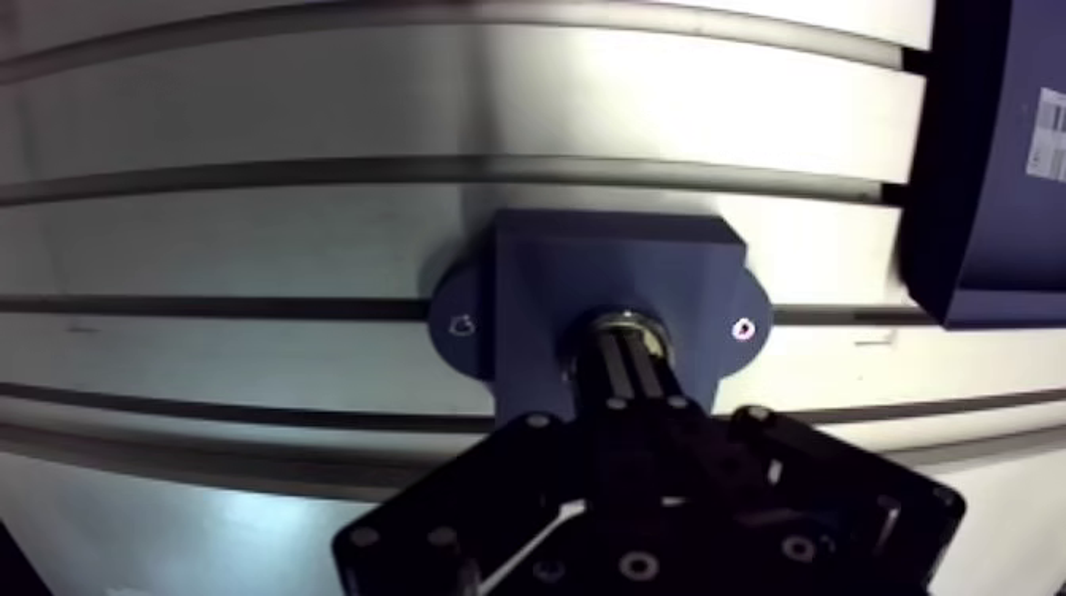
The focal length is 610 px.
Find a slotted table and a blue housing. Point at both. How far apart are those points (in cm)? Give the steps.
Slotted table: at (238, 126), depth ≈ 17.6 cm
Blue housing: at (540, 278), depth ≈ 17.7 cm
Gap in the image plane ≈ 10.8 cm
Depth gap = 17.7 - 17.6 = 0.1 cm
Distance = √(gap in the image plane² + depth gap²) = √(10.8² + 0.1²) = 10.8 cm
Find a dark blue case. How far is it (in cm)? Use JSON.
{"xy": [984, 157], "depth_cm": 14.8}
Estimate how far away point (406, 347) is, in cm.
21.6
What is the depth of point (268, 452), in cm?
24.2
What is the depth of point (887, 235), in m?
0.194
